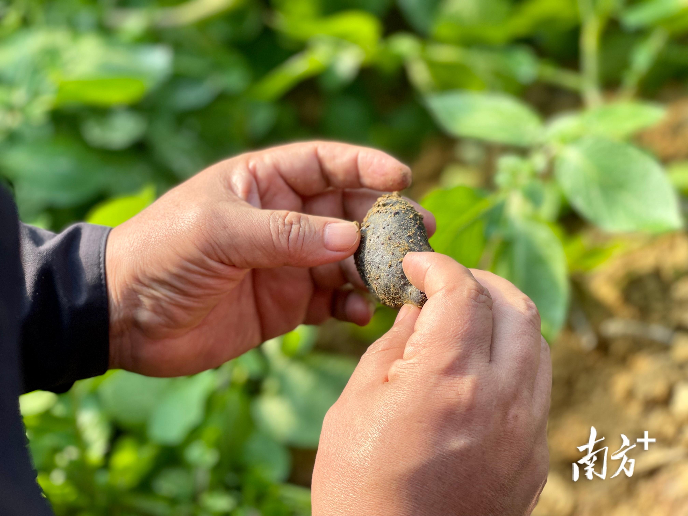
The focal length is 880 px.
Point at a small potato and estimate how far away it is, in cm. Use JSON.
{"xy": [391, 250], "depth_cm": 39.9}
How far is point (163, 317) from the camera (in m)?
0.44
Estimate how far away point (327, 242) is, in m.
0.41
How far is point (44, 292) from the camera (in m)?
0.41
